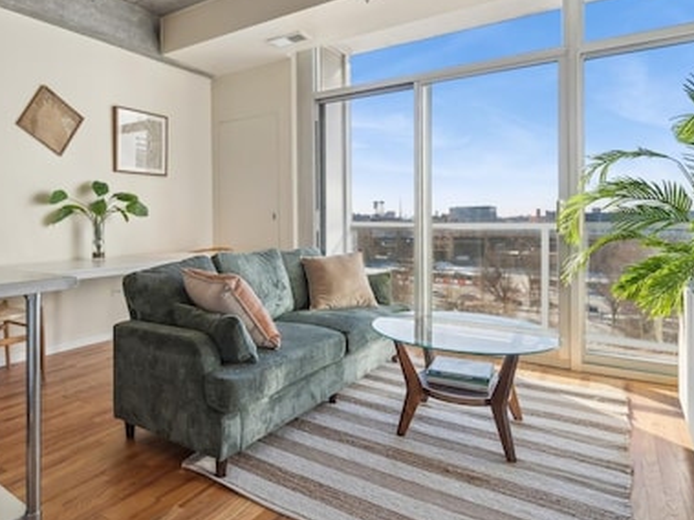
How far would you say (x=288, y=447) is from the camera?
2451mm

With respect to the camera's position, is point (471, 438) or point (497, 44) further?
point (497, 44)

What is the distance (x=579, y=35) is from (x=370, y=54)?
176 centimetres

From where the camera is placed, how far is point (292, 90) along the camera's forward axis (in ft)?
15.8

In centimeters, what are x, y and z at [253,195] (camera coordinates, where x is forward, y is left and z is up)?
(512, 103, 71)

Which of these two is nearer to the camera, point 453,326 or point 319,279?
point 453,326

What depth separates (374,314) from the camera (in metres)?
3.39

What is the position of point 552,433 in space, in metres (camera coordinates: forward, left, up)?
(2.82, -1.01, -0.87)

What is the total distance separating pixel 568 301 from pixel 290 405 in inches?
96.9

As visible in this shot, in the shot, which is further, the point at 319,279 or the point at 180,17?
the point at 180,17

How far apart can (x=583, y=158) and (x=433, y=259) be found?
138 centimetres

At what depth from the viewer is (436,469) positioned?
235 centimetres

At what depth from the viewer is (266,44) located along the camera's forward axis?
440 centimetres

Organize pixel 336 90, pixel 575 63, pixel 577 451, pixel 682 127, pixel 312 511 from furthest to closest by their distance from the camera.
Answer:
pixel 336 90 → pixel 575 63 → pixel 682 127 → pixel 577 451 → pixel 312 511

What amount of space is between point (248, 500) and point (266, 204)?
344 cm

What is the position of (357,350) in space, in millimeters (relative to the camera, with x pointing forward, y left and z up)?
(3078, -37, -534)

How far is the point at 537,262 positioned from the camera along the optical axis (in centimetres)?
423

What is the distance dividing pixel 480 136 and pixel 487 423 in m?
2.39

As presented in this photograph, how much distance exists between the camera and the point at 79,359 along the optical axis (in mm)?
3655

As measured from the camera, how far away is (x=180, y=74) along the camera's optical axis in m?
4.82

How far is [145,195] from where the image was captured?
4.54 meters

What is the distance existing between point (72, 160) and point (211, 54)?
1.71 meters

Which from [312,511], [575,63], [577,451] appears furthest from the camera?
[575,63]
